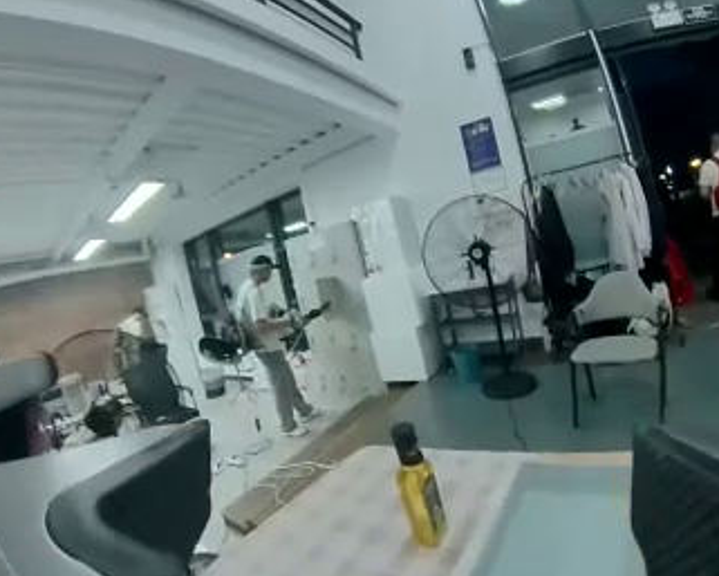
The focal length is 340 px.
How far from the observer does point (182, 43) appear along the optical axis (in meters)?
1.428

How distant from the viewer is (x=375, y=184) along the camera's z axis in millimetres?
3494

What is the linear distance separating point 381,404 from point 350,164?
251.4 centimetres

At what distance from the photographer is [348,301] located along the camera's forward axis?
11.285 feet

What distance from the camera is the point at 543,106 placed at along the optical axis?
2720mm

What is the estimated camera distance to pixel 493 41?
277.8 centimetres

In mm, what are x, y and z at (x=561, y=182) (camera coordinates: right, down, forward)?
(1748, -919, 2553)

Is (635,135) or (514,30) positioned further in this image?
(514,30)

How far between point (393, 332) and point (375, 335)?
0.203 meters

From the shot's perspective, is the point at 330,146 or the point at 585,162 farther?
the point at 330,146

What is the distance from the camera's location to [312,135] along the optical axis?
3689mm

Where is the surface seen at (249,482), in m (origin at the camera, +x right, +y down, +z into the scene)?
(-0.908, 1.557, 2.535)

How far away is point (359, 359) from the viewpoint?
3525 mm

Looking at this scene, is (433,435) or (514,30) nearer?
(433,435)

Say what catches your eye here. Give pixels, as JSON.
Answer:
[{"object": "pan", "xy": [567, 550]}]

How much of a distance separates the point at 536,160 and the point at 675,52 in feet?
5.870

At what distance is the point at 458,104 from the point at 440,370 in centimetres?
258.3

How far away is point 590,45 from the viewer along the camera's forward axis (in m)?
2.240
